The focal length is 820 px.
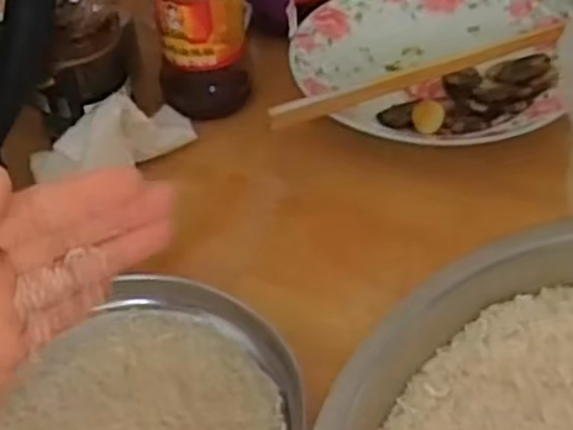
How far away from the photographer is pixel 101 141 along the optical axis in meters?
0.492

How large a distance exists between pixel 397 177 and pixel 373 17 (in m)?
0.141

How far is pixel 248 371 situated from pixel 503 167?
22.2cm

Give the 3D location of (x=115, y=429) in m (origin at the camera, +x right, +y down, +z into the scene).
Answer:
(-0.073, 0.090, 0.342)

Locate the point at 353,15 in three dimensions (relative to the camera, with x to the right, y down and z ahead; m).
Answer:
(0.047, -0.145, 0.603)

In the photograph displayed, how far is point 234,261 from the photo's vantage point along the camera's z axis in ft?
1.566

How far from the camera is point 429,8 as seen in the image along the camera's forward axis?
2.010 feet

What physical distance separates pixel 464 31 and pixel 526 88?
90mm

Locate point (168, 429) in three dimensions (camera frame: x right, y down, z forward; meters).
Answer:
(-0.051, 0.091, 0.347)

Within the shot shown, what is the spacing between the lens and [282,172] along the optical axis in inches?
20.93

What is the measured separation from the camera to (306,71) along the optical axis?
21.63 inches

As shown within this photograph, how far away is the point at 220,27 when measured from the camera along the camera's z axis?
52.3 cm

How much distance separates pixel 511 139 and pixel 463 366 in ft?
0.740

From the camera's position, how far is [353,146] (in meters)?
0.538

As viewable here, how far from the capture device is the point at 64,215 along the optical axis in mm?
303

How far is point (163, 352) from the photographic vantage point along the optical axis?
1.305 ft
